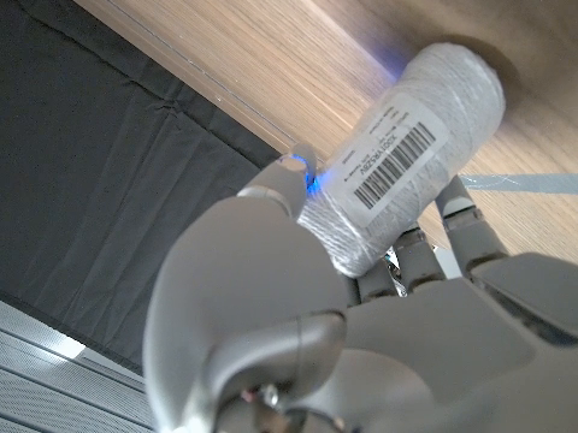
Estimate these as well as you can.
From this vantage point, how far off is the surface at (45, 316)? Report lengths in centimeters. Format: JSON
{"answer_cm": 91.6}

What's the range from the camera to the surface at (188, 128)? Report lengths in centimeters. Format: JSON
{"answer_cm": 82.7}

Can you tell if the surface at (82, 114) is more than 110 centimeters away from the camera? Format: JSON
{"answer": false}

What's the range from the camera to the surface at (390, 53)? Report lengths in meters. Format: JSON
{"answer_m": 0.144}

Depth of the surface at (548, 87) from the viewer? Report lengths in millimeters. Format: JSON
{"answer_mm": 101}

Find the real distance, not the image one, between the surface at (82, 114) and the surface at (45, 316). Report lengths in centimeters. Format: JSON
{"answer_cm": 60.7}

